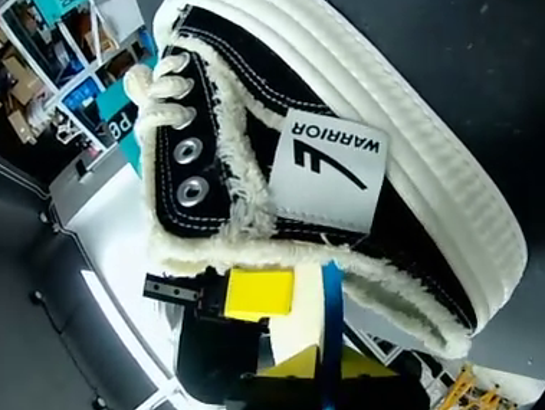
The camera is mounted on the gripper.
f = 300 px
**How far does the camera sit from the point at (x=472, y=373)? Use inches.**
85.6 inches

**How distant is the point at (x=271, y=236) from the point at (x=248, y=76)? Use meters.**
0.063 meters

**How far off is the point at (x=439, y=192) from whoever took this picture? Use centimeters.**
9.1 centimeters

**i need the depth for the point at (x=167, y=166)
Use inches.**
4.3 inches

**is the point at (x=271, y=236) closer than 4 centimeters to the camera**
no

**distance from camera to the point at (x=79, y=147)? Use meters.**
3.223 meters

